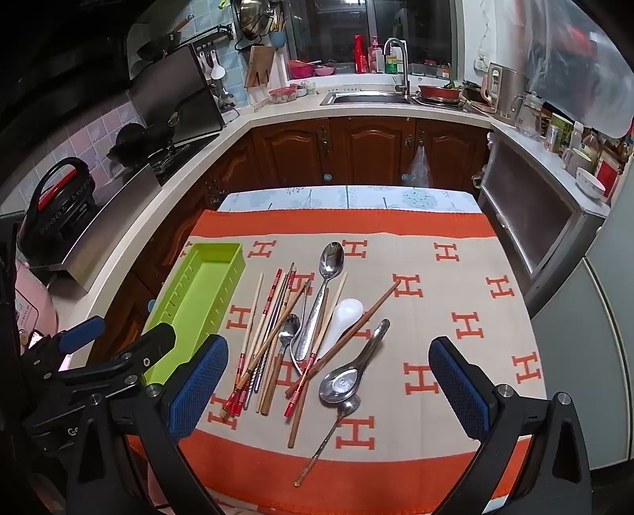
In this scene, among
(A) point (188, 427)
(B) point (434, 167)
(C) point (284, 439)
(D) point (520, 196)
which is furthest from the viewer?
(B) point (434, 167)

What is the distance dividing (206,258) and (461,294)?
0.472 m

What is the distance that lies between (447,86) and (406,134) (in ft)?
1.447

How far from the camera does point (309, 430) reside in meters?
0.248

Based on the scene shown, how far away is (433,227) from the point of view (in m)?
0.455

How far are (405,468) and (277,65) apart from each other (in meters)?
1.697

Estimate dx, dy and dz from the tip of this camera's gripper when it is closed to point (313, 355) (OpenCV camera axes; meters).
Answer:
(-0.020, 0.071, 0.173)

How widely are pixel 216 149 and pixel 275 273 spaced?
0.568 meters

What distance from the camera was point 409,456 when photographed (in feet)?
0.697

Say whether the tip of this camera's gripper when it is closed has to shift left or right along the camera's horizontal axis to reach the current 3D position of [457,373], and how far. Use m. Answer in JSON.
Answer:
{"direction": "right", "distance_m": 0.049}

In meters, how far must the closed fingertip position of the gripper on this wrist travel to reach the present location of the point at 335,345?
0.192

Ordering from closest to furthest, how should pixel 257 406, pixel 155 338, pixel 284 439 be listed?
pixel 155 338, pixel 284 439, pixel 257 406

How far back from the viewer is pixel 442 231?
17.47 inches

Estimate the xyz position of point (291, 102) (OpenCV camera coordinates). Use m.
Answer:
(-0.195, -0.891, 1.042)

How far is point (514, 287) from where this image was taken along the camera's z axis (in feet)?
1.100

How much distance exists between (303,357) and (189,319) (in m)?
0.216

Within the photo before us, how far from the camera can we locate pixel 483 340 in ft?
0.968

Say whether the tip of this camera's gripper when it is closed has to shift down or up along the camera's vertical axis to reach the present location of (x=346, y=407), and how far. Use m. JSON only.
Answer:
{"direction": "down", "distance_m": 0.126}

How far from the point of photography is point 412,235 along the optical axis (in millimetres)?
444

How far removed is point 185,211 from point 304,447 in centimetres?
65.3

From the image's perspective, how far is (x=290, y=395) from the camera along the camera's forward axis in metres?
0.280

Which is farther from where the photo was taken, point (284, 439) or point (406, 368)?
point (406, 368)

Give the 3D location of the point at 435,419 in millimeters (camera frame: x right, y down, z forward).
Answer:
(131, 180, 238)

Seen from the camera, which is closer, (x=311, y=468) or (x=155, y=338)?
(x=155, y=338)

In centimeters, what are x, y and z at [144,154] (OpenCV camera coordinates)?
(-65.3, -41.7, 60.0)

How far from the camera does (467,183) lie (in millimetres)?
1003
